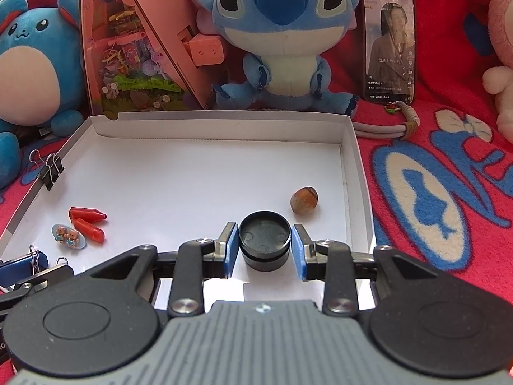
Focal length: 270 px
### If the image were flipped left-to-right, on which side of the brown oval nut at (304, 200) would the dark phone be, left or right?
left

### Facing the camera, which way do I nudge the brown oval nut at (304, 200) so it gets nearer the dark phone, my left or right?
left

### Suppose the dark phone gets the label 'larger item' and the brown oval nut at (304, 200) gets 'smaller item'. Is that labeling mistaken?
no

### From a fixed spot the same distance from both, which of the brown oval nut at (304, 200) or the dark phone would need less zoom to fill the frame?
the dark phone

